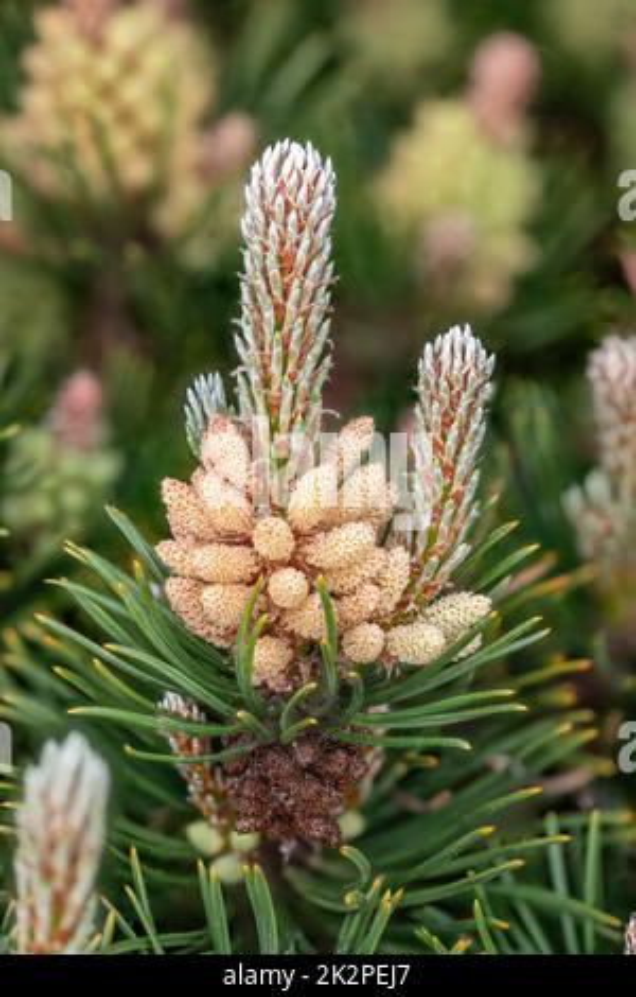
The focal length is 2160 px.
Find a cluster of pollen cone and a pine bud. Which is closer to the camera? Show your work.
Cluster of pollen cone: pixel (338, 478), depth ≈ 36.3 cm
Pine bud: pixel (60, 849), depth ≈ 32.1 cm
Depths: 32.1 < 36.3
Answer: pine bud
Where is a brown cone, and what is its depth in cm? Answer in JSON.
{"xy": [293, 788], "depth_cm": 38.1}
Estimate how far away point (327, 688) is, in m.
0.371
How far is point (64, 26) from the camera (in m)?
0.476
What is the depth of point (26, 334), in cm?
49.2
